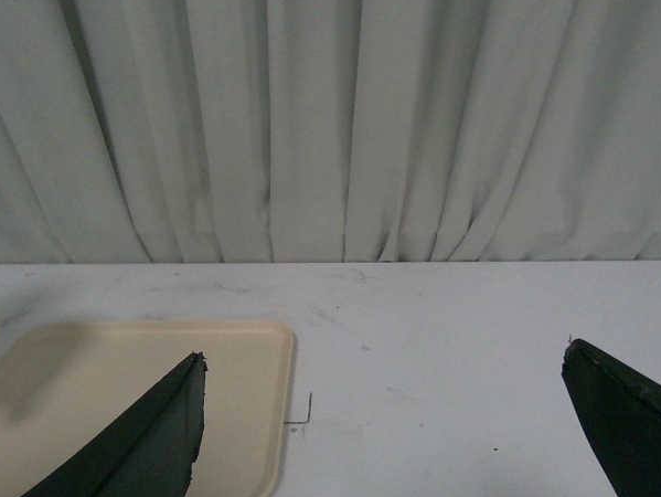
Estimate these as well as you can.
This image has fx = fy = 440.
> Could you estimate how far the spot at pixel (x=105, y=98) is from the camera, in metres?
The spot at pixel (x=105, y=98) appears at a camera distance of 0.504 meters.
> At which pixel can you see the white table, and how far away, in metres?
(x=441, y=319), 0.523 meters
> Is the spot at pixel (x=258, y=351) more than 1 meter from where the picture was taken? Answer yes or no.
No
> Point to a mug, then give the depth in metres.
I can't see the mug here.
